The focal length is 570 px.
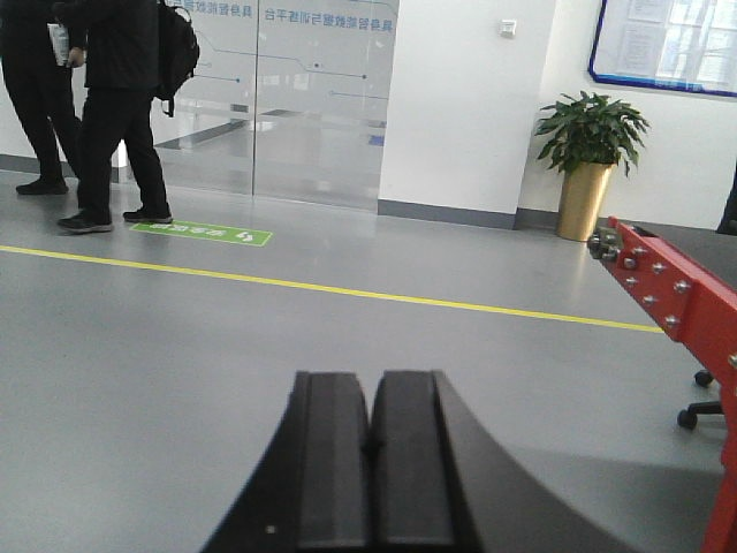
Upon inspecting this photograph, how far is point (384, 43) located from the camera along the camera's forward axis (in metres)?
3.577

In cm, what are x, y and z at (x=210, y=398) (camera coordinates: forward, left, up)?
(170.1, 47.4, -41.7)

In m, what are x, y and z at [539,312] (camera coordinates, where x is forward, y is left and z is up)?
(2.556, -0.759, -0.245)

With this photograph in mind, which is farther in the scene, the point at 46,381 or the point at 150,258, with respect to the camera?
the point at 150,258

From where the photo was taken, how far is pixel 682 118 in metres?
3.688

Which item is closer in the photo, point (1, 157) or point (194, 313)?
point (194, 313)

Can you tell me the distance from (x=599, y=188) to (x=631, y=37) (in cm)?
95.1

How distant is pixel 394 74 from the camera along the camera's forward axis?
359.9cm

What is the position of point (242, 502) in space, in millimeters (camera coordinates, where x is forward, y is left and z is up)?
(85, 19, -36)

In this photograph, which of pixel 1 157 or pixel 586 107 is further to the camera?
pixel 1 157

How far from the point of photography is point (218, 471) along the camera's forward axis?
1415 millimetres

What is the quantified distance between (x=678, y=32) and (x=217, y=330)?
10.811ft

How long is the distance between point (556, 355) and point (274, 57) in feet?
8.589

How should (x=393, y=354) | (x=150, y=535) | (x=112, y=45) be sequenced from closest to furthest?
(x=150, y=535) → (x=393, y=354) → (x=112, y=45)

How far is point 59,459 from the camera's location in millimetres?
1400

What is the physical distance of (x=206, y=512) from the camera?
1290 mm

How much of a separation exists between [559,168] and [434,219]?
849 millimetres

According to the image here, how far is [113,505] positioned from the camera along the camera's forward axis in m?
1.282

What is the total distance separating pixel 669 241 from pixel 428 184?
281.4 centimetres

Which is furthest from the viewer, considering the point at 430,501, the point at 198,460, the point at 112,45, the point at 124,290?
the point at 112,45

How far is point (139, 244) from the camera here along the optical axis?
287.4cm

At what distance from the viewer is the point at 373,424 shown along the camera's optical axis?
4.12 inches

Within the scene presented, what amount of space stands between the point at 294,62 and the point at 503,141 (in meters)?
1.439
